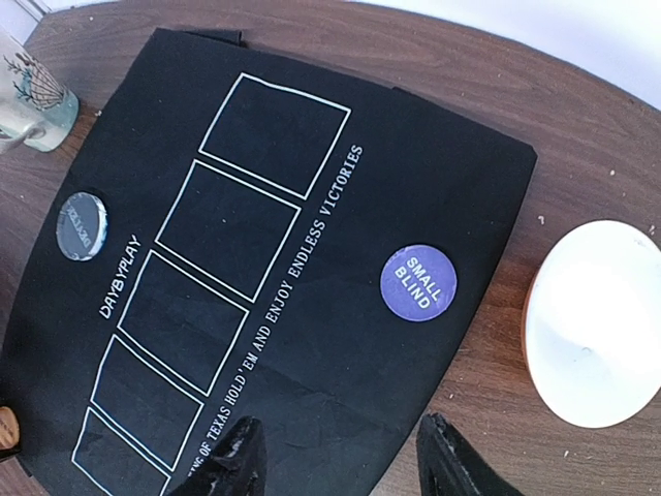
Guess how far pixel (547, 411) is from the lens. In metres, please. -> 0.192 m.
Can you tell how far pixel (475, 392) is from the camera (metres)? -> 0.203 m.
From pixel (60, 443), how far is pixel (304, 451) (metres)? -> 0.247 m.
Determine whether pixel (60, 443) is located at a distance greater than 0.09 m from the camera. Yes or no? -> Yes.
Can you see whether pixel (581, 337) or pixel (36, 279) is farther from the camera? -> Pixel (36, 279).
